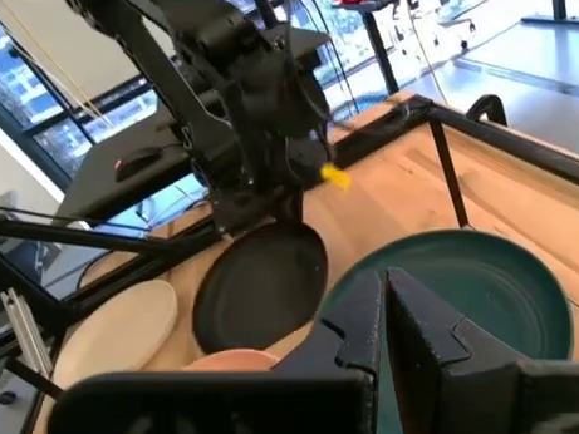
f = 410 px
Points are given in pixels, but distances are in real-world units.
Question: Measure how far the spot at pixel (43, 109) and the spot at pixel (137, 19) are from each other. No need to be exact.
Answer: Around 10ft

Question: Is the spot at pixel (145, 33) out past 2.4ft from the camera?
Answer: No

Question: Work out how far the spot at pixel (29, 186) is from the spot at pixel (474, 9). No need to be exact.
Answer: Around 12ft

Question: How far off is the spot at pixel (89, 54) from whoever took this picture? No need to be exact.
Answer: Around 9ft

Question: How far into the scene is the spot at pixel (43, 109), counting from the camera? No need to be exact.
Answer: Around 10ft

